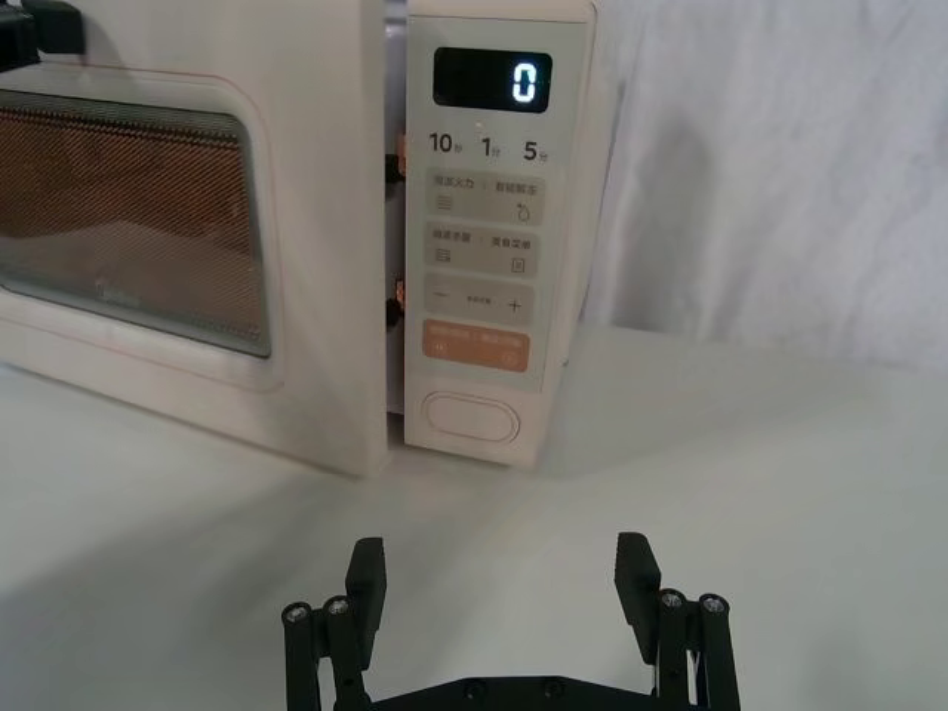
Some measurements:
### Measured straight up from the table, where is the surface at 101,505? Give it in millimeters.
0 millimetres

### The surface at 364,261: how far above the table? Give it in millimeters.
138 millimetres

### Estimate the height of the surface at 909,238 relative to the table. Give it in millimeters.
97 millimetres

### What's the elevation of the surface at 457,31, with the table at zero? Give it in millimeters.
236 millimetres

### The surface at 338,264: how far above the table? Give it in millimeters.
134 millimetres

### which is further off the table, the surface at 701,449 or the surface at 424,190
the surface at 424,190

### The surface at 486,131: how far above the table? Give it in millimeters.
196 millimetres

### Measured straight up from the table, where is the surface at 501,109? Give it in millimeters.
206 millimetres

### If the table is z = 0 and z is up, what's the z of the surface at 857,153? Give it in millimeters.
167 millimetres

